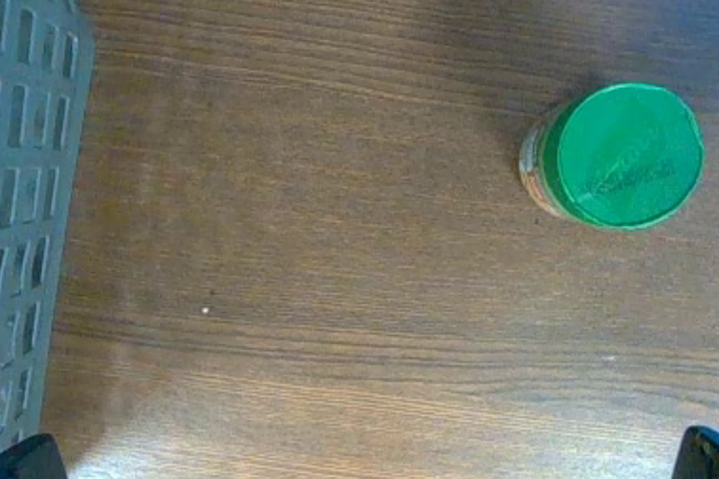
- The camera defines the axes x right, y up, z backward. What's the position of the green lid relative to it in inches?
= (4.4, 1.9, -10.9)
